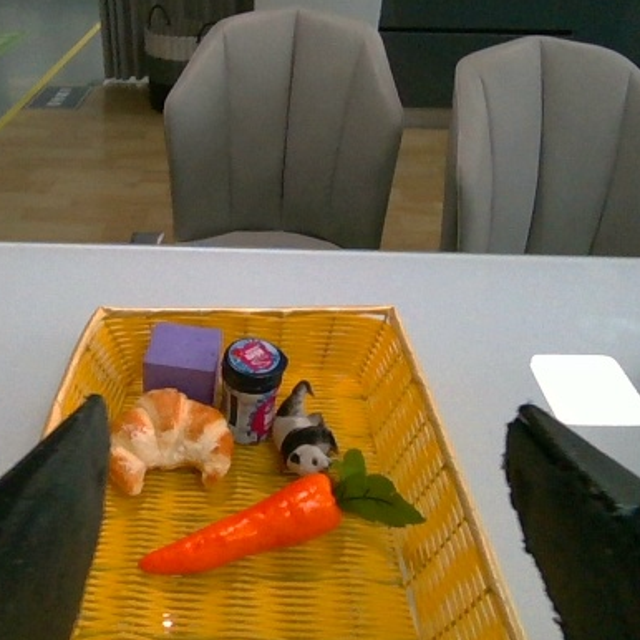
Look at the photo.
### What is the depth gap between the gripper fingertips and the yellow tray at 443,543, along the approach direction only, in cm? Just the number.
20.6

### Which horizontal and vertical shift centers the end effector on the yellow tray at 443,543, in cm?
right 12.1 / down 28.8

